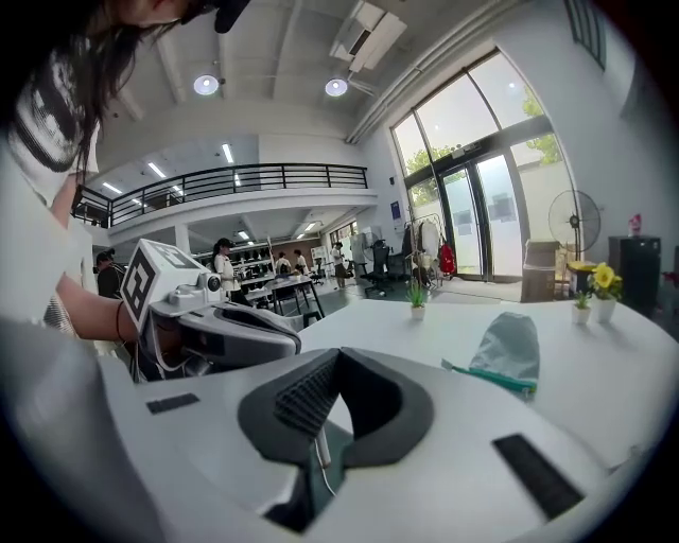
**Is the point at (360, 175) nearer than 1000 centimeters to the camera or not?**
Yes

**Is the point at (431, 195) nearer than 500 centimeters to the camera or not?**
Yes

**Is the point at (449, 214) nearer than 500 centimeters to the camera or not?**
Yes

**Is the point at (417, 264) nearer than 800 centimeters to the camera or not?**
Yes

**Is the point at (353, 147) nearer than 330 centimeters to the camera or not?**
No

